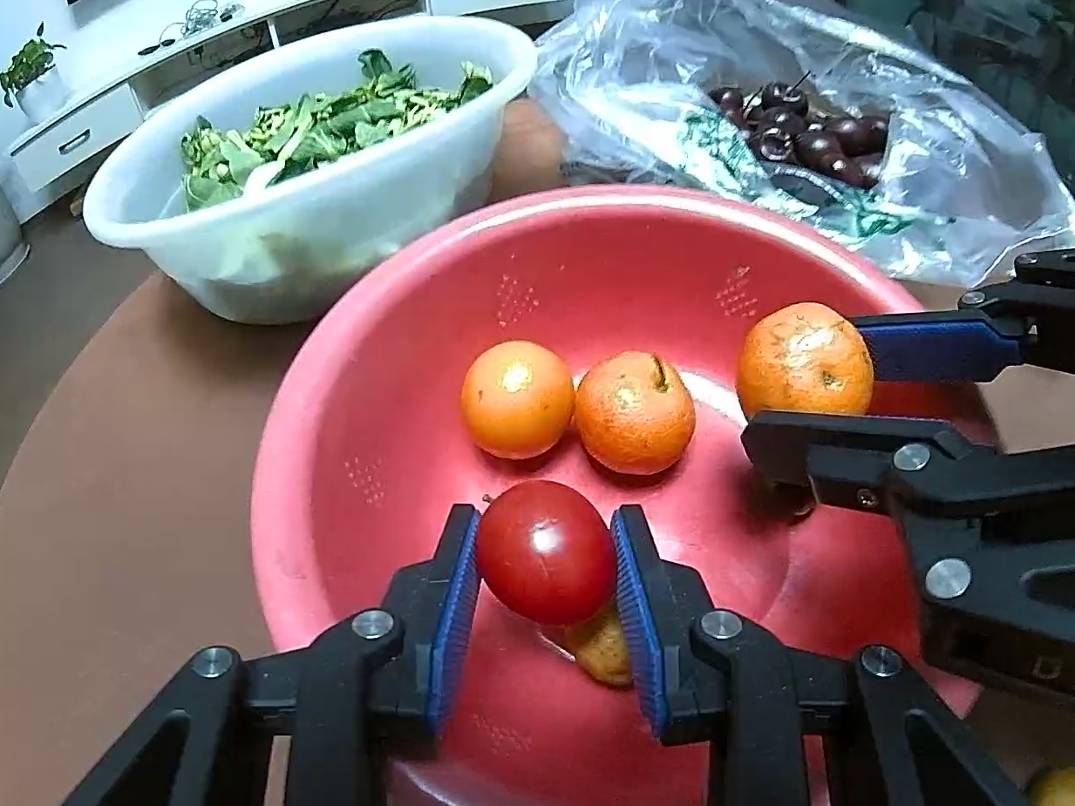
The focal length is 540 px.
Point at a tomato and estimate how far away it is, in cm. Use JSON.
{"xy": [547, 552], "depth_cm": 10.4}
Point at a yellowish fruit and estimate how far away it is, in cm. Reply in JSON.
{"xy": [603, 647], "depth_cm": 12.8}
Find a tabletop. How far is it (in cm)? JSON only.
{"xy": [125, 489], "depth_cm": 18.6}
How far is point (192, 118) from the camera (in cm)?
25.8
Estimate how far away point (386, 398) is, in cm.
15.9
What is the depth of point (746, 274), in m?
0.18
